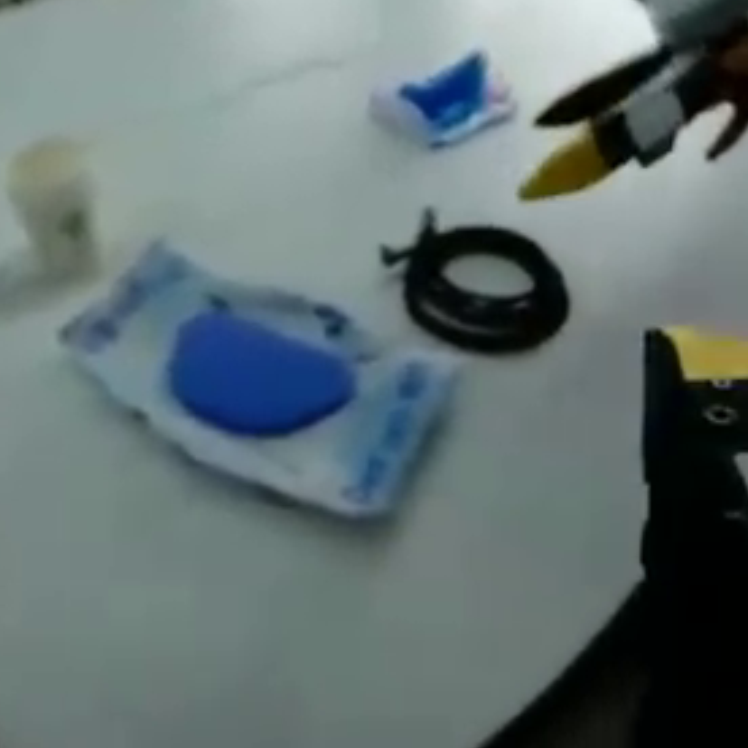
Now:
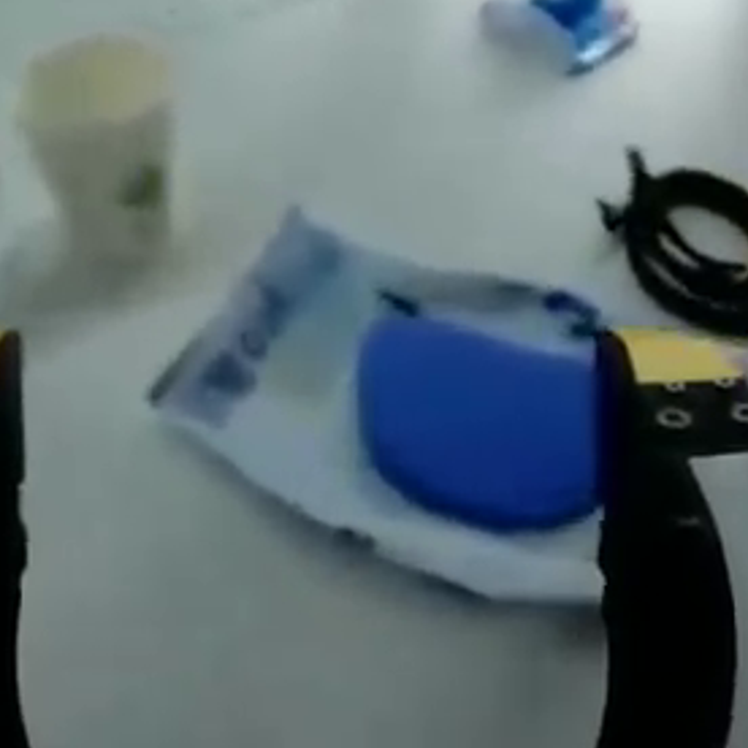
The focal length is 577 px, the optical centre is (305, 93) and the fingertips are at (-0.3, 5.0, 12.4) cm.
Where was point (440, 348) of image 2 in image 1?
[231, 330]
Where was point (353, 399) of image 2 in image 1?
[169, 352]
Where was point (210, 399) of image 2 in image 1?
[95, 340]
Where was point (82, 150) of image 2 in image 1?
[39, 200]
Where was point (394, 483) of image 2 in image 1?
[178, 397]
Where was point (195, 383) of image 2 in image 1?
[88, 331]
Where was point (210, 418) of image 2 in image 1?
[93, 351]
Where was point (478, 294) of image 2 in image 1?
[269, 300]
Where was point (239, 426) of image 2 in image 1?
[109, 357]
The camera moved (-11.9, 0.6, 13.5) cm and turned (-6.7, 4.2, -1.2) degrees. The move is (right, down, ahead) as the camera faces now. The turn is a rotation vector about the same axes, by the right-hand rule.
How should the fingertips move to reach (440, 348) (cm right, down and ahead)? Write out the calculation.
Same point in image 1: (231, 330)
Lens distortion: too large to triangulate
Estimated depth ≈ 19.1 cm
Right of the camera ≈ 4.9 cm
Down from the camera ≈ 9.3 cm
Offset = (right, down, depth) - fingertips = (4.9, 9.3, 19.1) - (-0.3, 5.0, 12.4) = (5.2, 4.3, 6.7) cm
If I closed now, would that point be between the fingertips? no
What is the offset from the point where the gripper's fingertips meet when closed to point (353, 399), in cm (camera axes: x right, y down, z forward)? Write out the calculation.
Same point in image 1: (169, 352)
Lens distortion: too large to triangulate
Estimated depth ≈ 17.4 cm
Right of the camera ≈ 1.6 cm
Down from the camera ≈ 10.3 cm
Offset = (right, down, depth) - fingertips = (1.6, 10.3, 17.4) - (-0.3, 5.0, 12.4) = (1.9, 5.3, 5.0) cm
If I closed now, would that point be between the fingertips? no
